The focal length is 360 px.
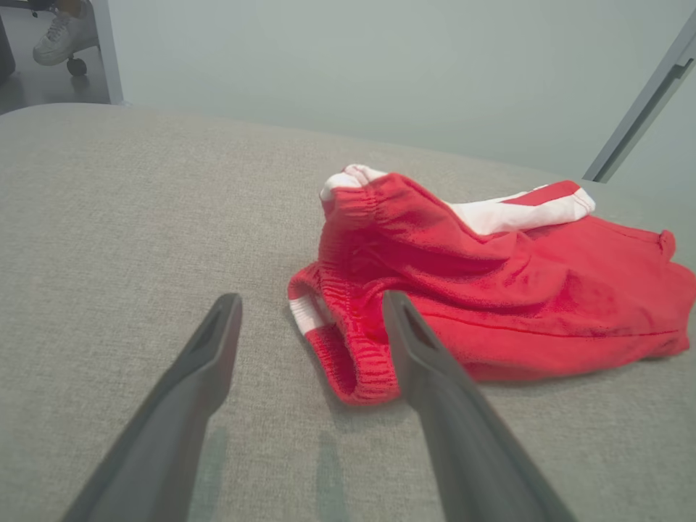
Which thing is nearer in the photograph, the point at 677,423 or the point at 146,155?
the point at 677,423

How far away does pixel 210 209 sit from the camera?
9.79 inches

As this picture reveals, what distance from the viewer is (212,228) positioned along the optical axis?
0.233 metres

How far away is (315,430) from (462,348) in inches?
2.97

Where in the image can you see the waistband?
[355,362]

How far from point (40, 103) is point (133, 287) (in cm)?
159.8

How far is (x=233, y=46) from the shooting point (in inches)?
24.76

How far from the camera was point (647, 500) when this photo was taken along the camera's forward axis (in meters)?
0.166

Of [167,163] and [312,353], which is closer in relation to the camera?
[312,353]

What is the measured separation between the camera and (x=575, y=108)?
71.7 cm

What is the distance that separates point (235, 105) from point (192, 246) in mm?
577

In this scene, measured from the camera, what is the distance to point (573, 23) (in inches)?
24.62

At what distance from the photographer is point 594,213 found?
36.9 cm

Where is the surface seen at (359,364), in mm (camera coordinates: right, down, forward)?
(5, 42, 144)

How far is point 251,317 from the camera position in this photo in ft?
0.618

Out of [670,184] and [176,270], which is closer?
[176,270]

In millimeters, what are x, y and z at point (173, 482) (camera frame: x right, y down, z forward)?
(-30, 38, 56)

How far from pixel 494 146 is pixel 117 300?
2.508ft
